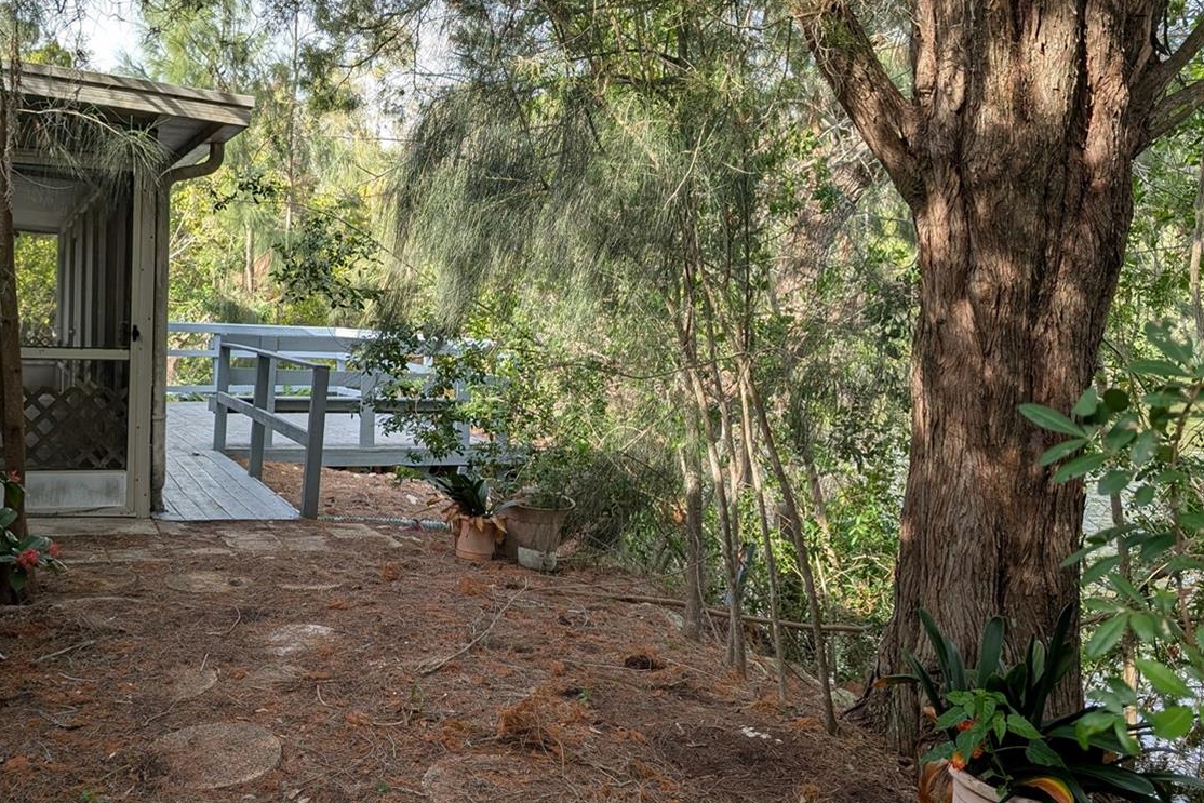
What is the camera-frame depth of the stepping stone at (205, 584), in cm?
488.3
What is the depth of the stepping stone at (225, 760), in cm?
303.1
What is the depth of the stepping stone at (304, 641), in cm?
407.4
